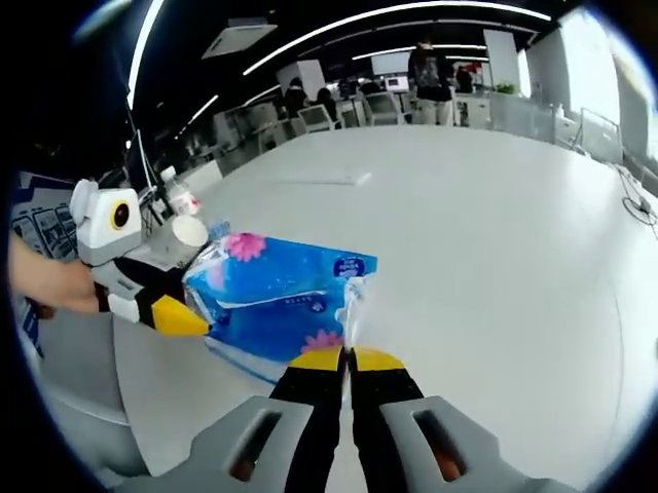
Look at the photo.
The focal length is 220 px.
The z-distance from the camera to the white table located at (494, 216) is 9.8 inches.
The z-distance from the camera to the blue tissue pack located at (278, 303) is 5.0 inches.
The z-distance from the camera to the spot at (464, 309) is 6.6 inches.
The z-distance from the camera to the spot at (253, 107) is 152.9 inches.
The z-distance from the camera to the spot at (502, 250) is 8.0 inches.
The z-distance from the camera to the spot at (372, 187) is 15.0 inches.
